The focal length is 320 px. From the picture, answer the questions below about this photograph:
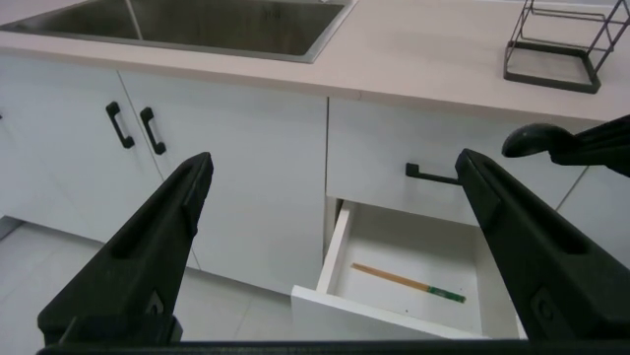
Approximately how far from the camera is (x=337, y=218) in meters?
0.69

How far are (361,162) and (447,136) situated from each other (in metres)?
0.14

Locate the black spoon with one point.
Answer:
(536,140)

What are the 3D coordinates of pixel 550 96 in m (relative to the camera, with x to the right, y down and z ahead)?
(0.329, -0.122, 0.443)

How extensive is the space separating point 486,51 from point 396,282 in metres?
0.47

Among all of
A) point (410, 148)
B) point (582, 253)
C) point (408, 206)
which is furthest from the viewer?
point (408, 206)

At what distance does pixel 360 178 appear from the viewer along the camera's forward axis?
1.902 feet

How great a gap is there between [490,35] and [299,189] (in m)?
0.48

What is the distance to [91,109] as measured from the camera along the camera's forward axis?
0.66 m

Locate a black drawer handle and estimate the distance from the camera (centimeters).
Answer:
[434,177], 51.1 centimeters

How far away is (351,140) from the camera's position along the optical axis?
53.1 cm

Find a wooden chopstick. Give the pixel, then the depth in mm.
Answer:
[409,283], 687 mm

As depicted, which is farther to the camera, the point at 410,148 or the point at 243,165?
the point at 243,165

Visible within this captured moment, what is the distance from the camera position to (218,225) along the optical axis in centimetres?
79.1

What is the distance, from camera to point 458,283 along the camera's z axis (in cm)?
68.3

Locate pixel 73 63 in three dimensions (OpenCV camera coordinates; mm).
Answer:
(-432, -220, 591)

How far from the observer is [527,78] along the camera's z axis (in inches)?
18.47

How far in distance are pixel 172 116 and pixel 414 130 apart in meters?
0.43

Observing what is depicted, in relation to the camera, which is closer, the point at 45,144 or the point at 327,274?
the point at 327,274

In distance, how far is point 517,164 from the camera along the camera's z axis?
1.579 ft
